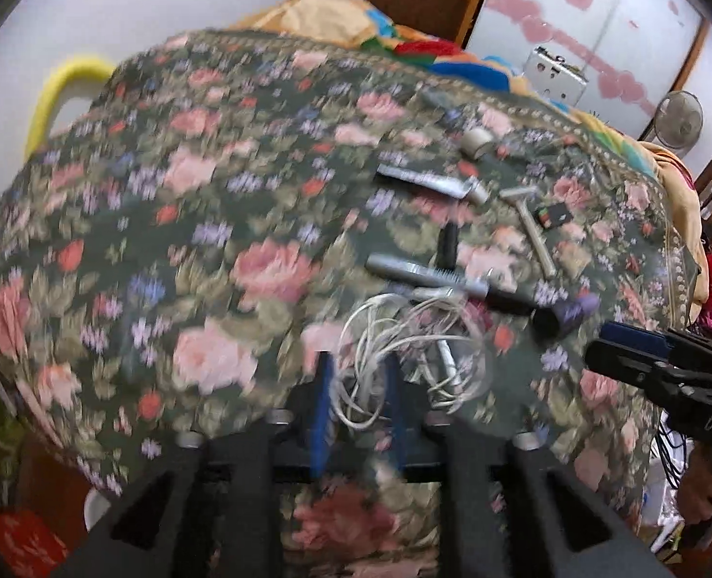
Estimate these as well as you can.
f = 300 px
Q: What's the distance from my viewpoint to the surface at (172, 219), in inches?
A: 7.6
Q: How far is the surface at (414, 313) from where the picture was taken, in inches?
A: 7.1
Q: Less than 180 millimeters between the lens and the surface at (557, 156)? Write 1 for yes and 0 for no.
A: 0
